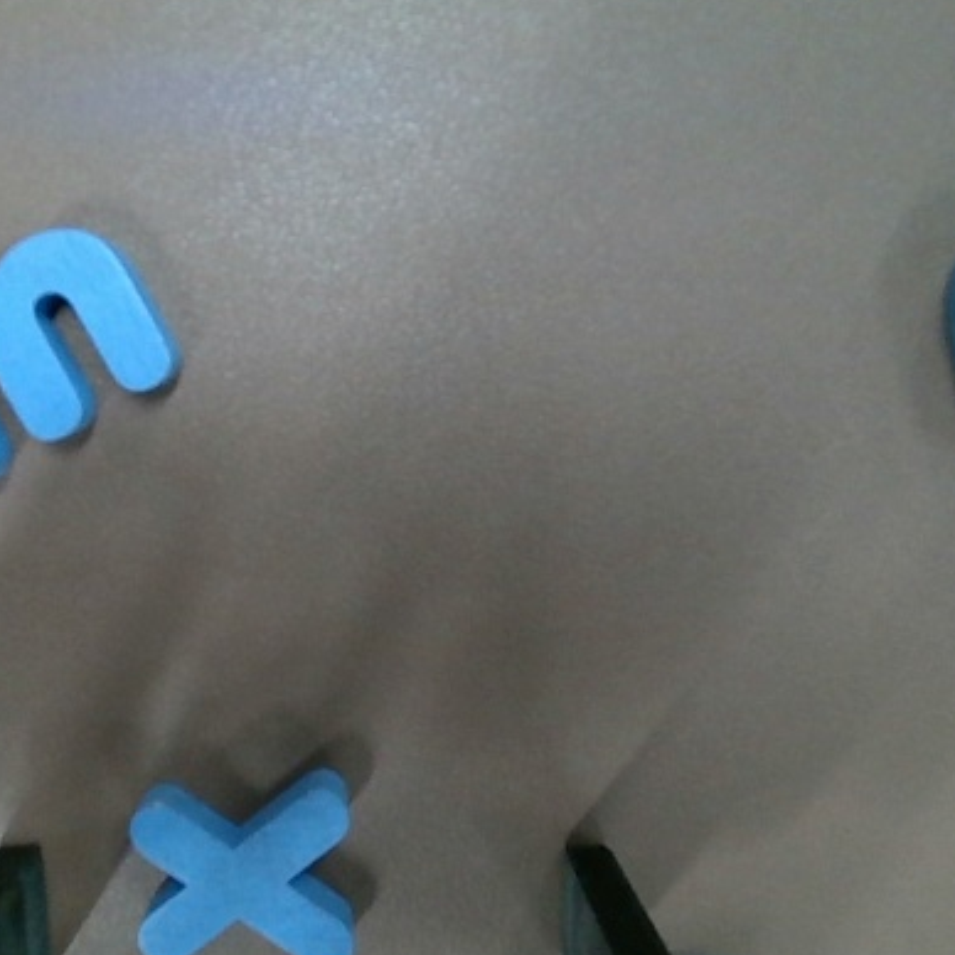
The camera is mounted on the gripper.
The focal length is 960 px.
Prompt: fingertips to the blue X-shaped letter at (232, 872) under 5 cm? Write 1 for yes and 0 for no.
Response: 1

